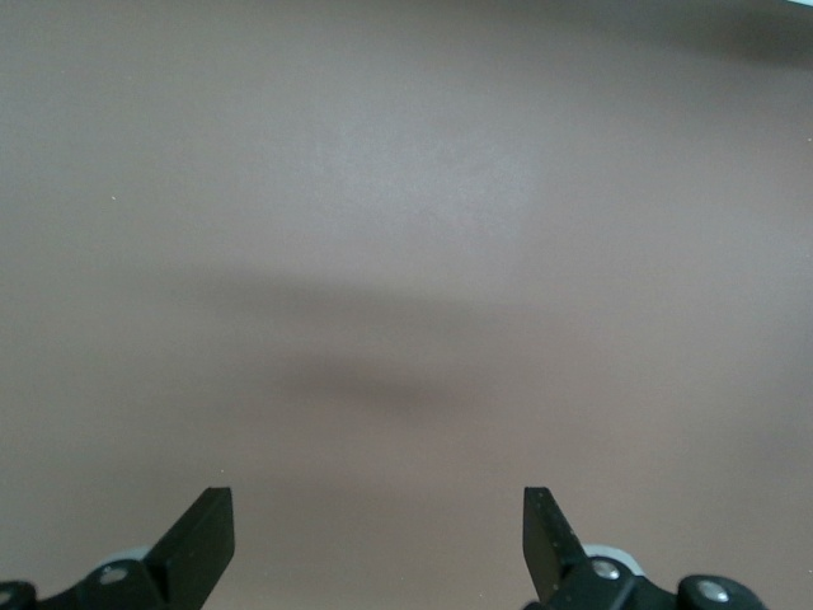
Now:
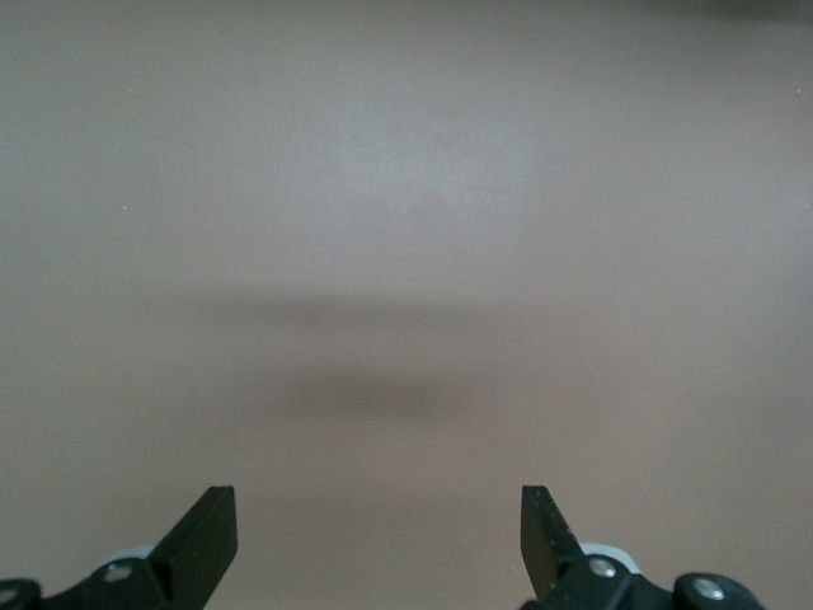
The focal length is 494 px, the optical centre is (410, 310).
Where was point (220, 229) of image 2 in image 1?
[211, 228]
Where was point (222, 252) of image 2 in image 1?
[212, 251]
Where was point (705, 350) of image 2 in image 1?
[693, 390]
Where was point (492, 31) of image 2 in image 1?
[506, 51]
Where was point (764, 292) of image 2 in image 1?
[756, 338]
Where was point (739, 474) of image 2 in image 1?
[716, 517]
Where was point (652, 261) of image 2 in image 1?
[647, 297]
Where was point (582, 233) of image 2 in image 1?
[579, 263]
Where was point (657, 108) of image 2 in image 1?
[666, 144]
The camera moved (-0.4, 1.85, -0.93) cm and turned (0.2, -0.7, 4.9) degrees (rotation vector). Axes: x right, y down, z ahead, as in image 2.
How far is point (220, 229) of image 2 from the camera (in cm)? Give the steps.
Match in image 1: (211, 228)
Lens distortion: small
Without the rotation = (211, 228) rotated by (-0.2, 0.7, -4.9) degrees = (212, 247)
Disparity in y = 247 - 229 = 18 px
Pixels from centre = 247 - 310 = -63 px
Depth = (focal length * move down - pixels from centre * move ahead) / disparity = (494 * 1.85 - (-63) * (-0.93)) / 18 = (913.9 - 58.59) / 18 = 855.31 / 18 = 47.5 cm
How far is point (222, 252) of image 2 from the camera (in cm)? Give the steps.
Match in image 1: (212, 251)
Lens distortion: small
Without the rotation = (212, 251) rotated by (-0.2, 0.7, -4.9) degrees = (215, 270)
Disparity in y = 270 - 252 = 18 px
Pixels from centre = 270 - 310 = -40 px
Depth = (focal length * move down - pixels from centre * move ahead) / disparity = (494 * 1.85 - (-40) * (-0.93)) / 18 = (913.9 - 37.2) / 18 = 876.7 / 18 = 48.7 cm
